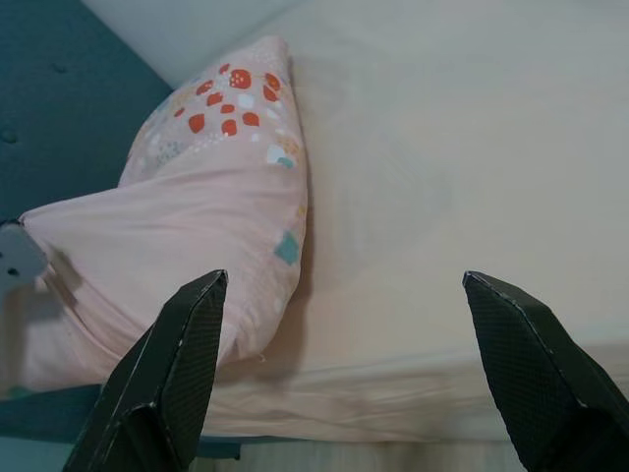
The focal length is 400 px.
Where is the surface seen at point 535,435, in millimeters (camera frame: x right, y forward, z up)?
(44, 79, -41)

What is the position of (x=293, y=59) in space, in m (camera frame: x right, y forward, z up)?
(-0.043, 0.793, 0.339)

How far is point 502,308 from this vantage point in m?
0.092

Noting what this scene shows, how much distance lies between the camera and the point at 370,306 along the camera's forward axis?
0.419 m

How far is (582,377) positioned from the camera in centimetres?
7.0

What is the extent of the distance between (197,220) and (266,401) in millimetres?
226

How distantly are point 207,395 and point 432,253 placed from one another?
34.9cm

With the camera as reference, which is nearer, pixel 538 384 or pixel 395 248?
pixel 538 384

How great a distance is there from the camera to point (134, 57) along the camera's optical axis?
976mm

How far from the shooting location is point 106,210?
1.545 feet

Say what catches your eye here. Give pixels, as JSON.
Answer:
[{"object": "dark teal headboard", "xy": [59, 88]}]

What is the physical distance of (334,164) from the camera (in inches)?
22.83

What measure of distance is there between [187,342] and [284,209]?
374 millimetres

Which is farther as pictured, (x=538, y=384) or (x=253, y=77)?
(x=253, y=77)

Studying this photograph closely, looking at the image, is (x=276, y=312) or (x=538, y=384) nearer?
(x=538, y=384)

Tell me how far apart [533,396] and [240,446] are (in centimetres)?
104.0

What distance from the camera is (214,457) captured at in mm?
970

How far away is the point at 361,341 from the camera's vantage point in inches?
15.86
